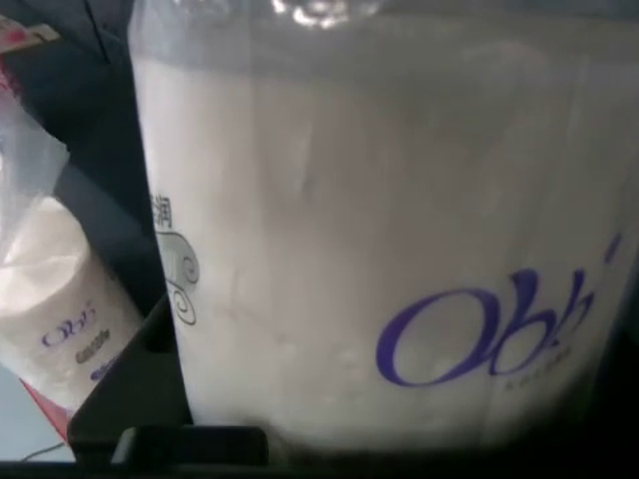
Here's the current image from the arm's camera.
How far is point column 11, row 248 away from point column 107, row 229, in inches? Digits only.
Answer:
9.6
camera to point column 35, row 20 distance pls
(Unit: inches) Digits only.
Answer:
29.4
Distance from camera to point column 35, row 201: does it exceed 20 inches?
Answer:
No
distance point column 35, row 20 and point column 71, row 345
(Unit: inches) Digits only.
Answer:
29.5
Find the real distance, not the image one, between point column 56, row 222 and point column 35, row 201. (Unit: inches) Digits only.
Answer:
0.6
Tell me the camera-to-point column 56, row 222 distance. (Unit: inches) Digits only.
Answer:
9.1
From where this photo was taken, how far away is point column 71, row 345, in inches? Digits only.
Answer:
9.3
